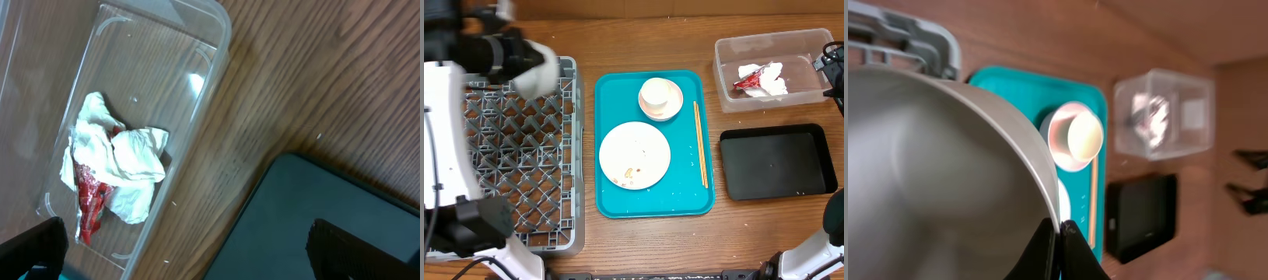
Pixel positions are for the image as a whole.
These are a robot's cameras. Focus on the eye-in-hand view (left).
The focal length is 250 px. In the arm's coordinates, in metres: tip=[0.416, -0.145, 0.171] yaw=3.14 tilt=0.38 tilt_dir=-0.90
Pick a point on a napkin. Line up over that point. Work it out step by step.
Napkin: at (126, 168)
Going straight down, the gripper lands at: (229, 150)
Gap right in the picture ≈ -0.102 m
Gap up in the picture ≈ -0.018 m
Picture right, in the arm's axes = (cos(yaw), sin(yaw)) = (cos(3.14), sin(3.14)) = (-1.000, 0.002)
Picture up, in the arm's axes = (-sin(yaw), cos(yaw)) = (-0.002, -1.000)
Move = gap right * picture right + gap up * picture up = -0.102 * (-1.000, 0.002) + (-0.018) * (-0.002, -1.000) = (0.102, 0.018) m
Goal = tip + move = (0.416, -0.145) + (0.102, 0.018) = (0.518, -0.127) m
Distance to move = sqrt(0.102^2 + 0.018^2) = 0.104 m
Lined up already (within 0.02 m)? 0.104 >= 0.02, so no
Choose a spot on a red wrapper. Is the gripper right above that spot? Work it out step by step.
Red wrapper: at (91, 203)
Going straight down, the gripper lands at: (229, 150)
Gap right in the picture ≈ -0.147 m
Gap up in the picture ≈ -0.062 m
Picture right, in the arm's axes = (cos(yaw), sin(yaw)) = (cos(3.14), sin(3.14)) = (-1.000, 0.002)
Picture up, in the arm's axes = (-sin(yaw), cos(yaw)) = (-0.002, -1.000)
Move = gap right * picture right + gap up * picture up = -0.147 * (-1.000, 0.002) + (-0.062) * (-0.002, -1.000) = (0.147, 0.062) m
Goal = tip + move = (0.416, -0.145) + (0.147, 0.062) = (0.563, -0.083) m
Distance to move = sqrt(0.147^2 + 0.062^2) = 0.160 m
Lined up (within 0.02 m)? 0.160 >= 0.02, so no
